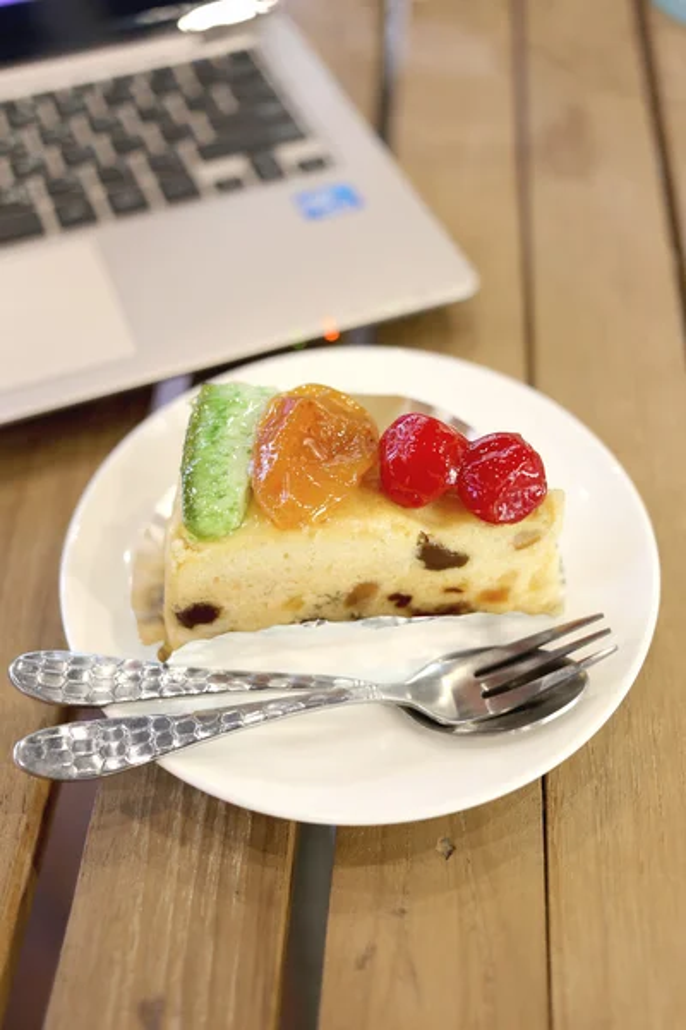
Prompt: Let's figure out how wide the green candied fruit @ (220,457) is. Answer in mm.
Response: 17 millimeters

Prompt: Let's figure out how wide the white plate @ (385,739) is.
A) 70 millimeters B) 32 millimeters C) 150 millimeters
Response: C

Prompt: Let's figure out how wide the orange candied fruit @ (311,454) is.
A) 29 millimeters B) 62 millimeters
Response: A

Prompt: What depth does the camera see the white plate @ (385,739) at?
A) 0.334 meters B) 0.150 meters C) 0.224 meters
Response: A

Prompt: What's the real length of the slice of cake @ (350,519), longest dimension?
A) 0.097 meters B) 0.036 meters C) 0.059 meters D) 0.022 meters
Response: A

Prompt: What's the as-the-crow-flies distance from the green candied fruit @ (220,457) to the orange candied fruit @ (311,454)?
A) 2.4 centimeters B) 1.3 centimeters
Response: A

